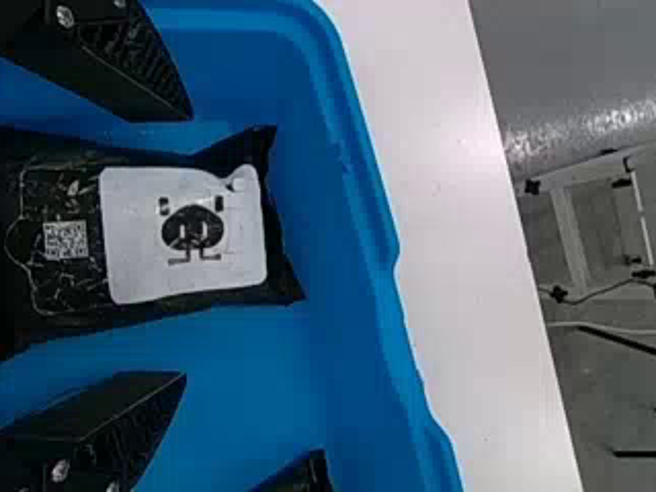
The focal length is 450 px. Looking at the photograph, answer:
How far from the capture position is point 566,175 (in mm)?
982

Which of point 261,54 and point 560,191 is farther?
point 560,191

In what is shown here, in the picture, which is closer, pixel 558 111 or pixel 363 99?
pixel 363 99

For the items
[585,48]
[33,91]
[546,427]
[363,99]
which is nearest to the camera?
[33,91]

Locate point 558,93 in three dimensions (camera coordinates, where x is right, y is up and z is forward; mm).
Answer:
(923, 612, 1714)

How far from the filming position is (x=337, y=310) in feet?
0.707

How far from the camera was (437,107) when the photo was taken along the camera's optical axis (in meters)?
0.316

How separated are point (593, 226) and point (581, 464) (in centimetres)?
91.7

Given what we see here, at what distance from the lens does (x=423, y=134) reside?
307 millimetres

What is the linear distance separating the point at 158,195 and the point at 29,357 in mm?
87

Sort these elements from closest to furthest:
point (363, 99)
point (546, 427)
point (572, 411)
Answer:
point (363, 99) → point (546, 427) → point (572, 411)

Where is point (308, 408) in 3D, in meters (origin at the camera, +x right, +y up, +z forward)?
(-0.010, -0.090, 0.244)

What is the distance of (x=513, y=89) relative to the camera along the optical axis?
62.26 inches

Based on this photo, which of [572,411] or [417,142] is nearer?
[417,142]

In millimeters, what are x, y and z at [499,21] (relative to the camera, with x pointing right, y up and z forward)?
(622, 817, 1567)

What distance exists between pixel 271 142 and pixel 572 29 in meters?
2.084

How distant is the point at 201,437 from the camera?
0.219m

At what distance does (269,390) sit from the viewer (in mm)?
236

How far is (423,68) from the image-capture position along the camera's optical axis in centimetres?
31.2

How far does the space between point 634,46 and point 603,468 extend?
192.5cm

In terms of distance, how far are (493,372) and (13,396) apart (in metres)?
0.289

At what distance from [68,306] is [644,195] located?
2330 millimetres

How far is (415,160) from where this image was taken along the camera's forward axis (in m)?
0.301
